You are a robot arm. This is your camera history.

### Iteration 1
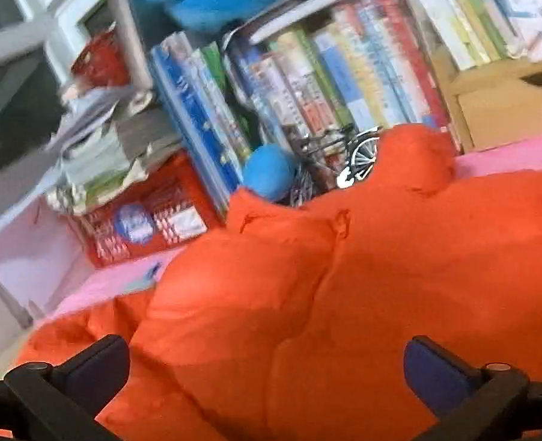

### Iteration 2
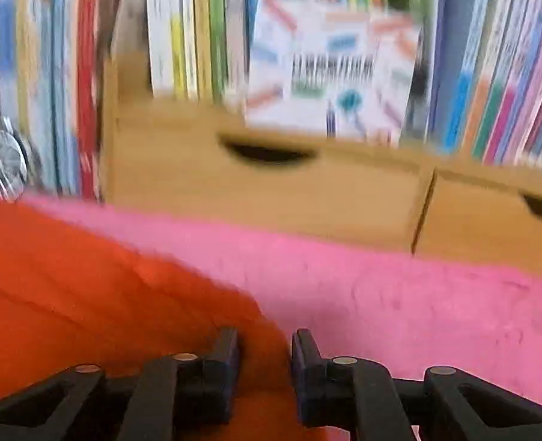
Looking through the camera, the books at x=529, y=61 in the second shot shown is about 29.5 cm away.
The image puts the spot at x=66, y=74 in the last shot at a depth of 33.6 cm.
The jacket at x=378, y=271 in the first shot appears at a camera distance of 27.2 cm.
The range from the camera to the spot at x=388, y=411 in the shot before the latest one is 19.7 cm.
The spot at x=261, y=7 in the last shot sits 27.3 cm from the camera.
